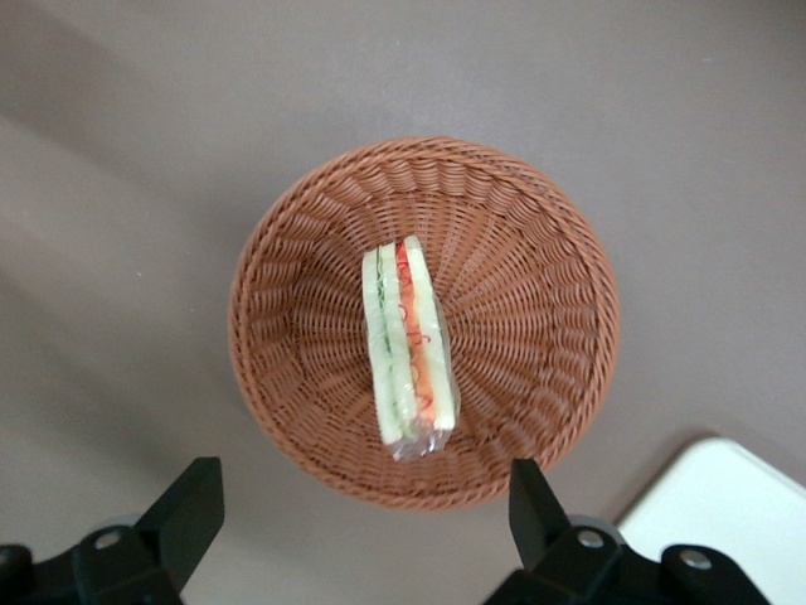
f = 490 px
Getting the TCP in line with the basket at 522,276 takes 4.2 in to the right and 1.5 in up.
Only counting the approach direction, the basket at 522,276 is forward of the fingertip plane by 9.5 in.
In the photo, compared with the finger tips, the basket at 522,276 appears higher.
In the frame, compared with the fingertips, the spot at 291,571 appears lower.
